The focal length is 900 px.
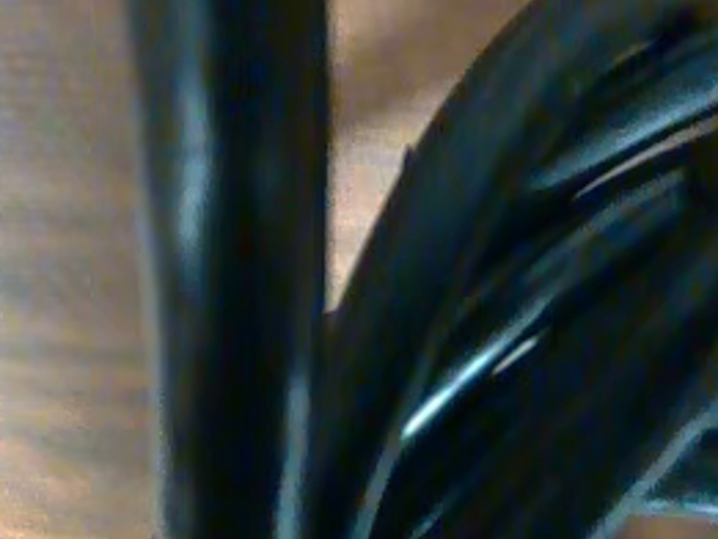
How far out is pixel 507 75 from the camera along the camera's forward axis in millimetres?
71

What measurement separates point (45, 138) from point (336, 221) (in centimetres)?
3.0

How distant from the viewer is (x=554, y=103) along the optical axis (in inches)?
2.79

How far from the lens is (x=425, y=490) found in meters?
0.076

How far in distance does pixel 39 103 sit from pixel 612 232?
0.177ft

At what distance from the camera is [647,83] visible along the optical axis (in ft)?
0.245

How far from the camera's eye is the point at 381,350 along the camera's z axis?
0.066m

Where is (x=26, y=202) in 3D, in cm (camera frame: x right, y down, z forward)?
(-3.4, -0.7, 8.9)

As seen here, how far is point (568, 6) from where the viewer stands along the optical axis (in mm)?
74

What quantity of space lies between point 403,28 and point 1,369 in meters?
0.058

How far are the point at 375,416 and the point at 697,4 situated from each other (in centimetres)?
4.5

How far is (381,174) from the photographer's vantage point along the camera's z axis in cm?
9.0

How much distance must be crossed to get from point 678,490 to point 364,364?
0.034 meters

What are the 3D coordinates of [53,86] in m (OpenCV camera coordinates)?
(-0.030, -0.018, 0.084)

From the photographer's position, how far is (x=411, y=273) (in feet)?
0.219

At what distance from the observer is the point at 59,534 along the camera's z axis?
4.32 inches

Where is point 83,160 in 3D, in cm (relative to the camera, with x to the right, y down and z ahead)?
(-2.8, -1.1, 8.8)
